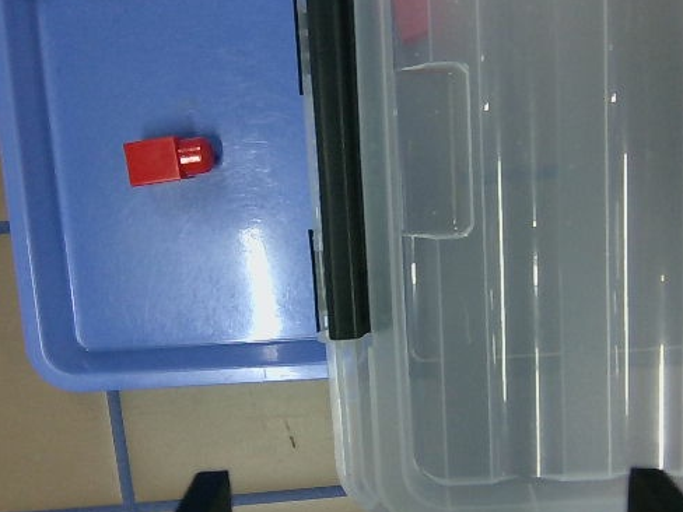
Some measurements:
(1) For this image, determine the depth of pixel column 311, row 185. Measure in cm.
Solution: 33.4cm.
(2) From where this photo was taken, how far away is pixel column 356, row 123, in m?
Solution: 0.317m.
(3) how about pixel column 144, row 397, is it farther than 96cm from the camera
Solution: No.
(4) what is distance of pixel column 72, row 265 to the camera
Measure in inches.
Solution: 20.2in.
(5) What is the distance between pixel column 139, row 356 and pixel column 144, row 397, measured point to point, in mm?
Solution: 38mm.
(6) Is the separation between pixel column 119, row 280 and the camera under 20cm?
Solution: No.
